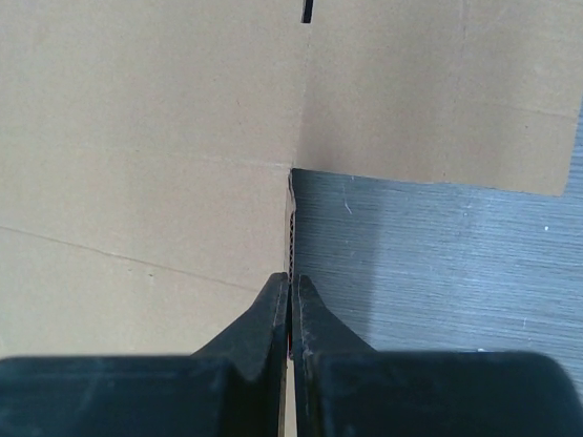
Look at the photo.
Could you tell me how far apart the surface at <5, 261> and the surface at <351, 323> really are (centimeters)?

26.1 centimeters or so.

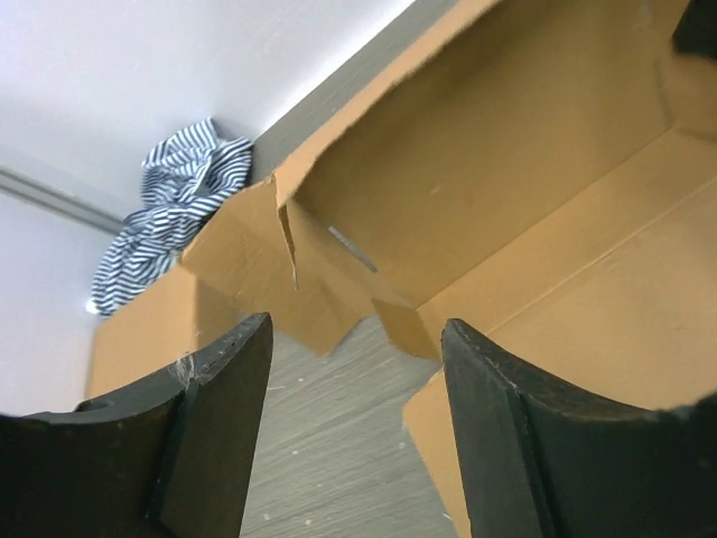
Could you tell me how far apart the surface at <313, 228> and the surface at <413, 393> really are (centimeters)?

17.6 centimeters or so.

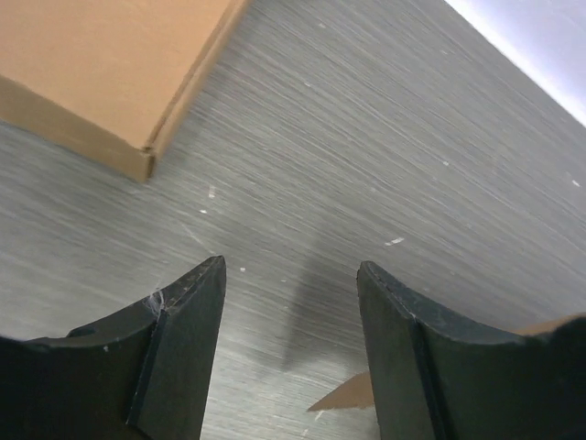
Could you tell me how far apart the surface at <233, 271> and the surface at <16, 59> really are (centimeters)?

18.9 centimeters or so.

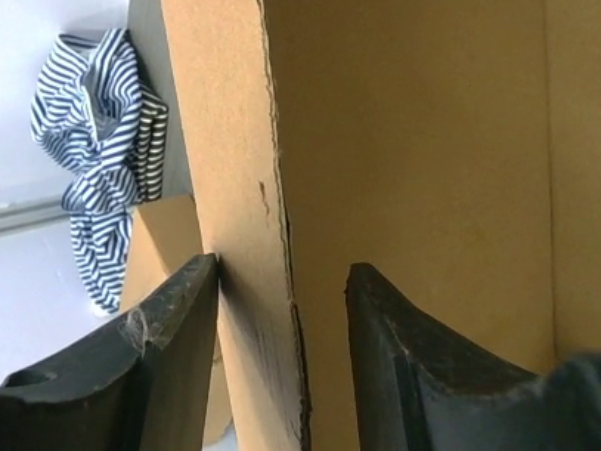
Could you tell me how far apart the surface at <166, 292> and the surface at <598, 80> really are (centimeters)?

19.9 centimeters or so.

